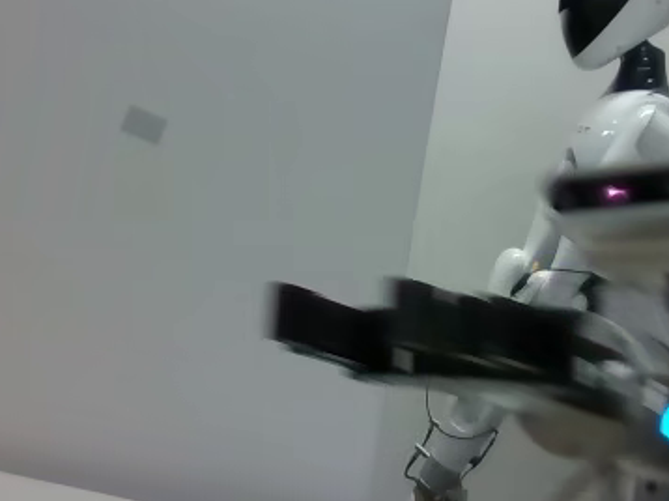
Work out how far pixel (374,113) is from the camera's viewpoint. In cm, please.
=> 80.2 cm
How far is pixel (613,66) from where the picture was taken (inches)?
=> 100.2 in
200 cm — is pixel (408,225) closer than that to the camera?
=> yep
